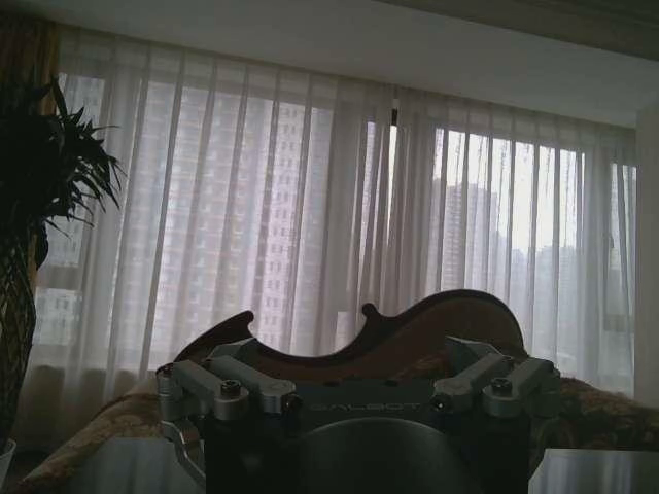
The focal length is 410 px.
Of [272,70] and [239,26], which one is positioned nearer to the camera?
[239,26]

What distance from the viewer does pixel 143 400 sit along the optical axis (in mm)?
1355

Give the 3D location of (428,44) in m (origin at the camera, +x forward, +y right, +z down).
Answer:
(1.972, 0.475, -1.005)

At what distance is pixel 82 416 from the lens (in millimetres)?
2161

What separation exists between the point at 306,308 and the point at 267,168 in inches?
34.57

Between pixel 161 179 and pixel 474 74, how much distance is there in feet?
6.12

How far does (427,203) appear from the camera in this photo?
265.9 centimetres

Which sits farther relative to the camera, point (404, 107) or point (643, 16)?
point (404, 107)

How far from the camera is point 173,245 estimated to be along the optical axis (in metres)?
2.32

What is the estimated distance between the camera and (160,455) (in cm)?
50.3

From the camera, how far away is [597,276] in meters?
2.86

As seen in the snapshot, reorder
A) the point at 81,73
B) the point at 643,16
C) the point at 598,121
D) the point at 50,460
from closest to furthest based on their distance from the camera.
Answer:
the point at 50,460, the point at 643,16, the point at 81,73, the point at 598,121

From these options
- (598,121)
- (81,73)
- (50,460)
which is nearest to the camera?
(50,460)

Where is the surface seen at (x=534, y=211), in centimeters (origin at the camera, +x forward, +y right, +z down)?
(280.0, 141.0, -26.9)

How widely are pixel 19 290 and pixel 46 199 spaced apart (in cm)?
37.1

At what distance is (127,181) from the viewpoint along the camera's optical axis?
2.31 m

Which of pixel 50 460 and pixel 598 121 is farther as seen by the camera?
pixel 598 121

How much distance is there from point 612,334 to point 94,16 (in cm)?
375.1

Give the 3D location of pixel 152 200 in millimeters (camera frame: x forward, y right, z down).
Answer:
(2319, -1025, -288)

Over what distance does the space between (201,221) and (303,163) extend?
708 millimetres

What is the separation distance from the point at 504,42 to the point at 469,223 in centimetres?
115.1

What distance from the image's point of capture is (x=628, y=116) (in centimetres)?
257.6

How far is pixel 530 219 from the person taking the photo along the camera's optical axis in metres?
2.79
